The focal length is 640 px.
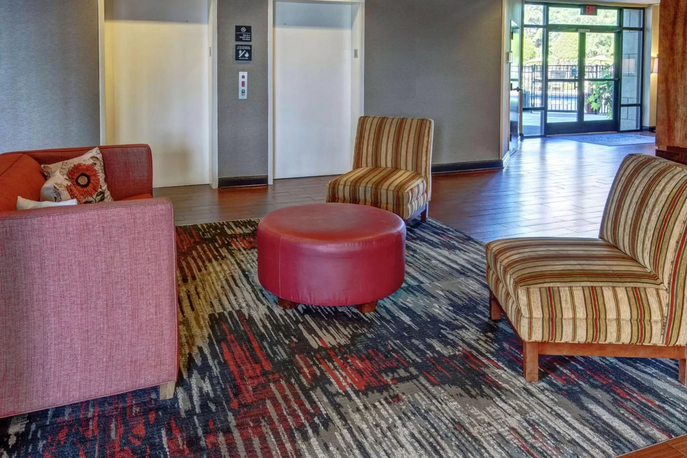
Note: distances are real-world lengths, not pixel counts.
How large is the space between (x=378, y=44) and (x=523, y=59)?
18.2 feet

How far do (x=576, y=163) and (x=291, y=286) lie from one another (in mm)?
7086

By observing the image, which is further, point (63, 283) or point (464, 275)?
point (464, 275)

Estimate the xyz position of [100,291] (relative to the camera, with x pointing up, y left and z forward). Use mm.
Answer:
(-235, 916, 2438)

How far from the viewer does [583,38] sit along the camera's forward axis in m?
13.3

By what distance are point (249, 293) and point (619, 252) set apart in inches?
85.4

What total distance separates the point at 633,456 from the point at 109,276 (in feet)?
6.63

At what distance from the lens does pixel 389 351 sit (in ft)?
10.4

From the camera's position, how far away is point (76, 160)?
4292 mm

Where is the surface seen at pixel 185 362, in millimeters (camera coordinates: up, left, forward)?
(-634, 747, 3056)

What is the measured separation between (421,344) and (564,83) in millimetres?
11521

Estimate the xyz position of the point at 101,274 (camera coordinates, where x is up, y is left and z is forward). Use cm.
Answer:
(-17, 91, 243)

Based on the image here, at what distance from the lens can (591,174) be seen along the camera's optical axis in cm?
843

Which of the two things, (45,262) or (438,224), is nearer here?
(45,262)

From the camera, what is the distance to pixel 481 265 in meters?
4.56

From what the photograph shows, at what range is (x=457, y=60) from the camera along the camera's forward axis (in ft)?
27.9

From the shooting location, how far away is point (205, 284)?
13.8 ft

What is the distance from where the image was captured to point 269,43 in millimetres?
7503

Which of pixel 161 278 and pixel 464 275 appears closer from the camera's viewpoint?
pixel 161 278

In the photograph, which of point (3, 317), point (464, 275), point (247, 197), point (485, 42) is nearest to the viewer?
point (3, 317)

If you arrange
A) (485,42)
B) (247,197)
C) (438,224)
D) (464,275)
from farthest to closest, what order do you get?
(485,42), (247,197), (438,224), (464,275)

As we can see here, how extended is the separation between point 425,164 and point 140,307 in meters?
3.75

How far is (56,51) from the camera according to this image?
21.7ft
